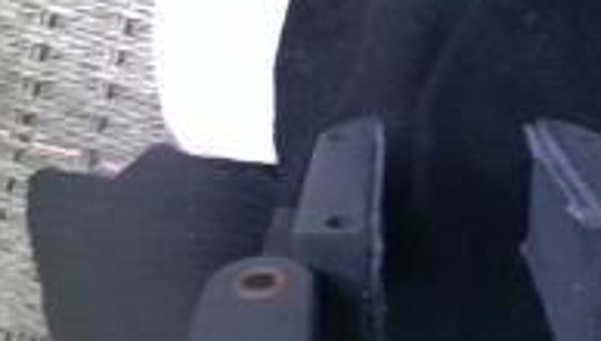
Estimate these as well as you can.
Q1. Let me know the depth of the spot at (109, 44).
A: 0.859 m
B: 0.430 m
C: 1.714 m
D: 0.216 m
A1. D

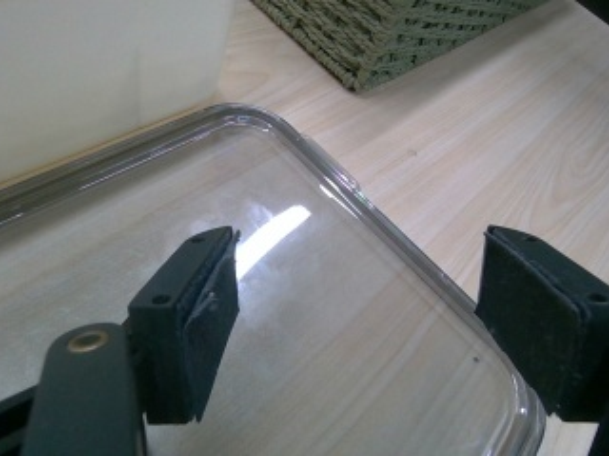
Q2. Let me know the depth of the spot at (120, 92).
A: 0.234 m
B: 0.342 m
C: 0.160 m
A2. C

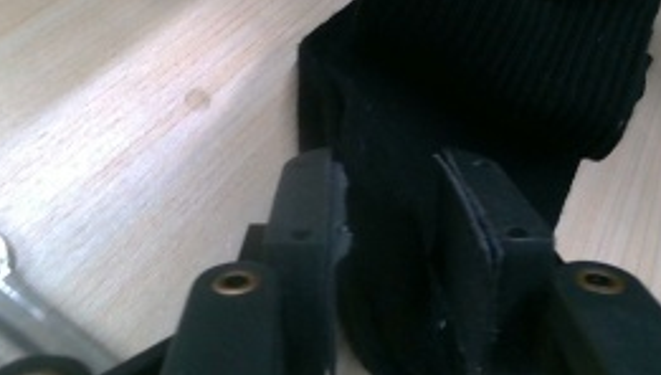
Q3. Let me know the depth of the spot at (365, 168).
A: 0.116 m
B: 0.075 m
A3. A

